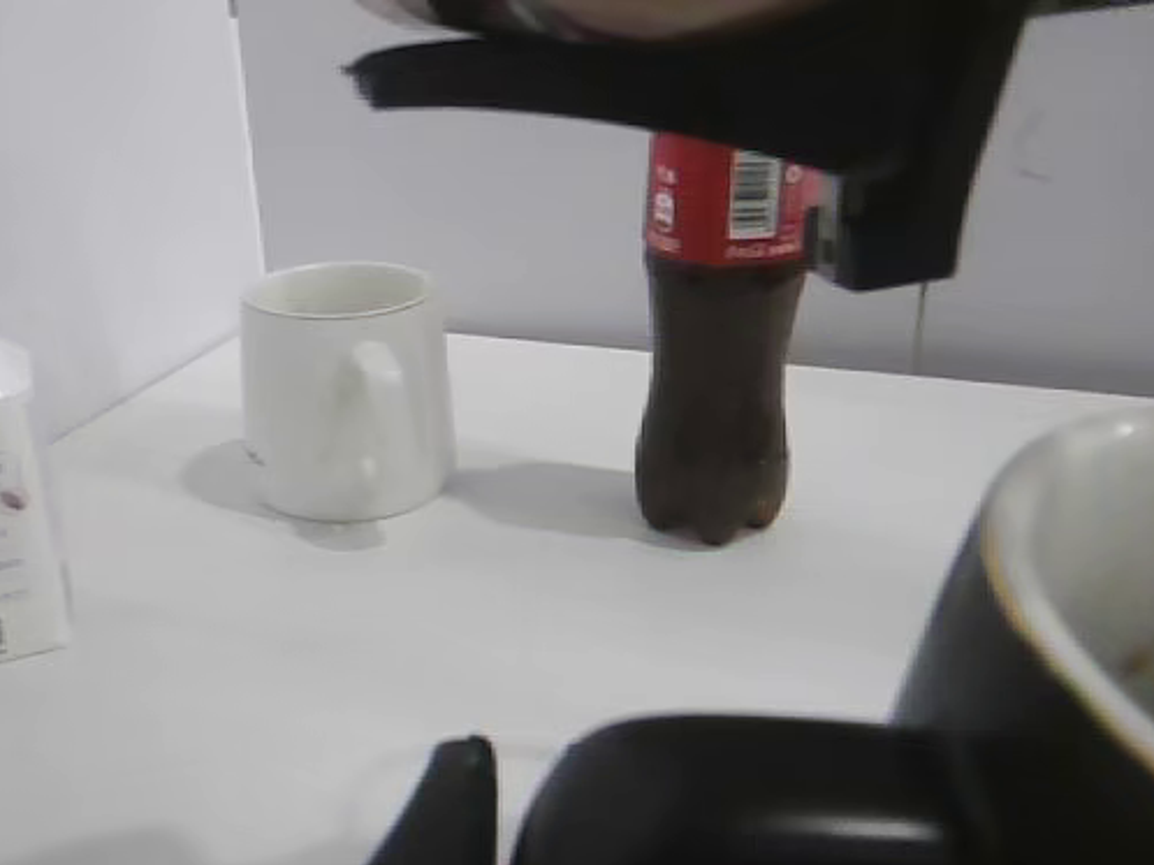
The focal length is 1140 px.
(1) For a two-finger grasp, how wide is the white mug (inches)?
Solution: 3.3 inches
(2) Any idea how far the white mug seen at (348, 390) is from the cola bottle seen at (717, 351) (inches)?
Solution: 5.6 inches
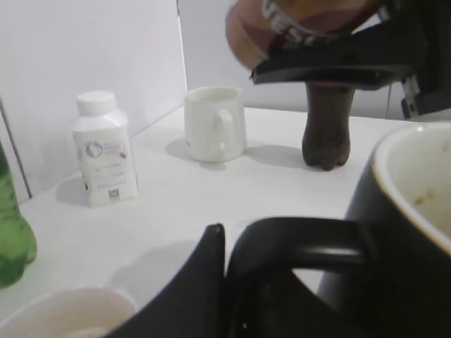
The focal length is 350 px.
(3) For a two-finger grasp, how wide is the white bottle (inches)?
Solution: 2.2 inches
